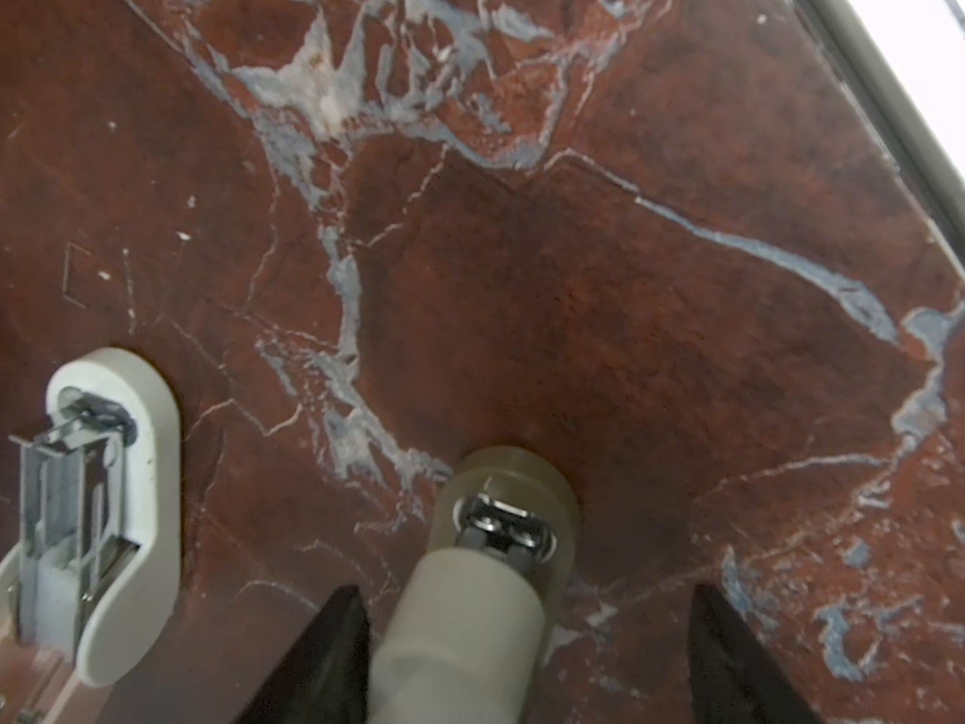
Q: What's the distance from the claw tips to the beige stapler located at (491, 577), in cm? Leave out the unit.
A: 1.2
